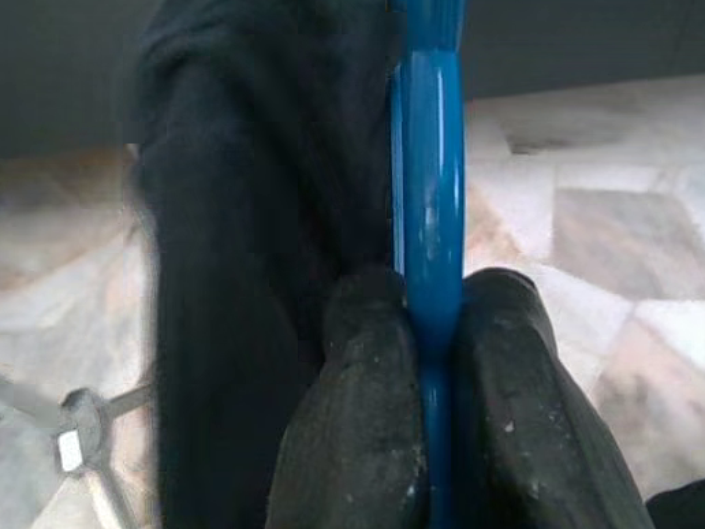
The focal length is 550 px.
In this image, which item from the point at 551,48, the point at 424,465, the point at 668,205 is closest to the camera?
the point at 424,465

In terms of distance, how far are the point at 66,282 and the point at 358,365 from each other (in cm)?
114.3

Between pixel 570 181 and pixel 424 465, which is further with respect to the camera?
pixel 570 181

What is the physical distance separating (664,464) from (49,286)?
3.550 feet

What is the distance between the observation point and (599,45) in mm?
832

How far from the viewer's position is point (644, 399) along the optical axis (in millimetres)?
764

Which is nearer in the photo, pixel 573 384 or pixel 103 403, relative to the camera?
pixel 573 384

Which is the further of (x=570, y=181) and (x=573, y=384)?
(x=570, y=181)

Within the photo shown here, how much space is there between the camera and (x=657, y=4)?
79.1cm

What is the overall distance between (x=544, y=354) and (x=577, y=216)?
1.004m

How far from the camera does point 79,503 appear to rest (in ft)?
2.548

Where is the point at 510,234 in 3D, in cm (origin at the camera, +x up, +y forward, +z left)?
(5.4, 97.8, -28.4)

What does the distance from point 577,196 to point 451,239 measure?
1036mm

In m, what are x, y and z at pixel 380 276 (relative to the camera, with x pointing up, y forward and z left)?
(-0.002, 0.085, -0.004)

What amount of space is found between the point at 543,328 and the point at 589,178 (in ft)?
3.525

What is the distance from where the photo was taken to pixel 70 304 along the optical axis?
1034mm

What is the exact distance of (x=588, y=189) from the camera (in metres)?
1.024

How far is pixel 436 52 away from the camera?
0.250 feet

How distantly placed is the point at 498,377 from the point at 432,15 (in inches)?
1.93

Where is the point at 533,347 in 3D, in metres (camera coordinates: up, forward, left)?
(-0.010, 0.067, -0.022)

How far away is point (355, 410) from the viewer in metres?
0.060

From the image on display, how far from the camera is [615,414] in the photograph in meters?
0.757

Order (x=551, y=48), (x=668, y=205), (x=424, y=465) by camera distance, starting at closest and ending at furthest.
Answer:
(x=424, y=465) < (x=551, y=48) < (x=668, y=205)
